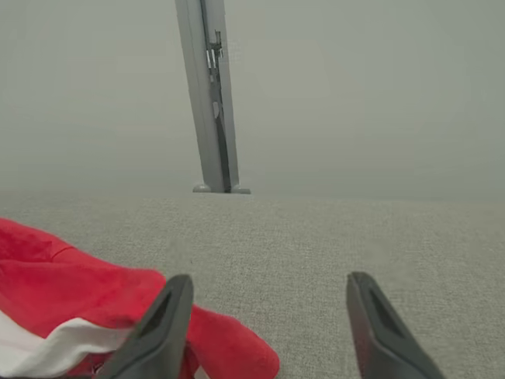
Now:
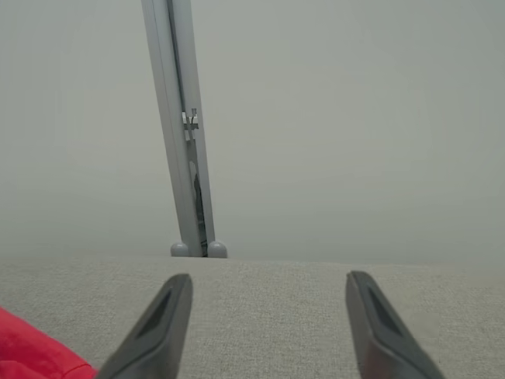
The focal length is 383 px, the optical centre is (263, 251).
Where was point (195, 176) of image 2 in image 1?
[219, 117]
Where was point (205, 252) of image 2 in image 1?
[229, 192]
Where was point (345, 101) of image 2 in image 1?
[386, 24]
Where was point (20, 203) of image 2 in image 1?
[37, 142]
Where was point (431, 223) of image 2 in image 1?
[472, 164]
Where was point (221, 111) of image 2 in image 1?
[248, 37]
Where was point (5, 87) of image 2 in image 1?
[17, 13]
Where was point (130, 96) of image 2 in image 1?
[149, 21]
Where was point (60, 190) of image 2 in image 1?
[77, 128]
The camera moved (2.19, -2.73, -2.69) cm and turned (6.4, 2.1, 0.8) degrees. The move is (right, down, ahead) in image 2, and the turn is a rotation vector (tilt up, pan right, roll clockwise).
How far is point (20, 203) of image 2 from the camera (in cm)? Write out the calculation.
Match in image 1: (37, 142)
Lens distortion: small
Corrected for the turn = (37, 142) rotated by (-6.4, -2.1, -0.8) degrees = (22, 188)
Disparity in y = 188 - 203 = -15 px
Pixels from centre = 188 - 251 = -63 px
Depth = (focal length * move down - pixels from centre * move ahead) / disparity = (383 * (-2.73) - (-63) * (-2.69)) / (-15) = (-1045.59 - 169.47) / (-15) = -1215.06 / (-15) = 81.0 cm
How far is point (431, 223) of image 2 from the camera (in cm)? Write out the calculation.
Match in image 1: (472, 164)
Lens distortion: small
Corrected for the turn = (472, 164) rotated by (-6.4, -2.1, -0.8) degrees = (450, 207)
Disparity in x = 450 - 431 = 19 px
Pixels from centre = 450 - 263 = 187 px
Depth = (focal length * move right - pixels from centre * move ahead) / disparity = (383 * 2.19 - 187 * (-2.69)) / 19 = (838.77 - (-503.03)) / 19 = 1341.8 / 19 = 70.6 cm
